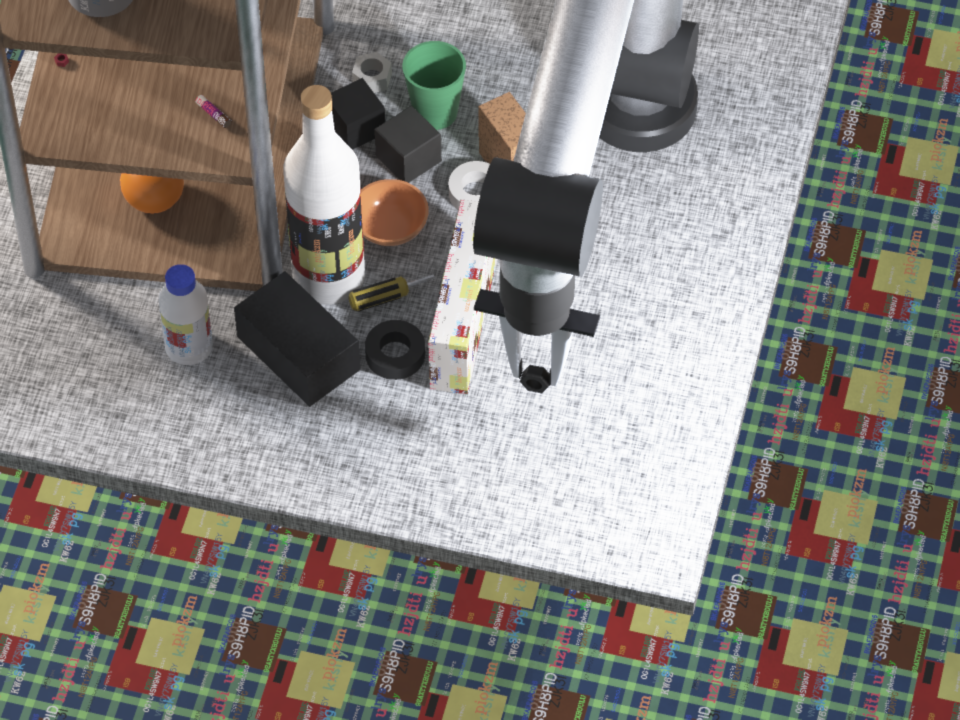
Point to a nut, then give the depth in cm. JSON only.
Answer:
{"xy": [535, 379], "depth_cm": 357.5}

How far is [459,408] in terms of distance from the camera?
3735mm

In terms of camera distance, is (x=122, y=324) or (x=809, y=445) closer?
(x=122, y=324)

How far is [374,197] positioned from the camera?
3.87 metres

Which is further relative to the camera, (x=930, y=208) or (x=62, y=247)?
(x=930, y=208)

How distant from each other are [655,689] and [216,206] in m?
1.04

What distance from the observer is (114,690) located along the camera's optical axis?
4579 millimetres

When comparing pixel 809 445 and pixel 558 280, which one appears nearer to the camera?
pixel 558 280

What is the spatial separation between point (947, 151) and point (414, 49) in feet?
4.44

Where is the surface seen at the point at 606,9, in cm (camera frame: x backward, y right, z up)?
(-340.1, 11.8, 32.6)

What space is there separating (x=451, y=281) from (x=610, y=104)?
0.32 meters

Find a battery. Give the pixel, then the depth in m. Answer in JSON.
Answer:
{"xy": [213, 111], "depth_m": 3.686}

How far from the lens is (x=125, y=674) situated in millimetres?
4592

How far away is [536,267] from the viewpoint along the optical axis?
3.38 m

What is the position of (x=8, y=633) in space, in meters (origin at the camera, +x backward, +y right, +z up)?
(-4.626, -0.596, -0.346)

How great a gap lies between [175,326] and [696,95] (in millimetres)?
630

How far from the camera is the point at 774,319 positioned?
4.89 m

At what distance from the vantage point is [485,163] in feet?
12.75

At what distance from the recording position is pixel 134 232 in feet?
12.61
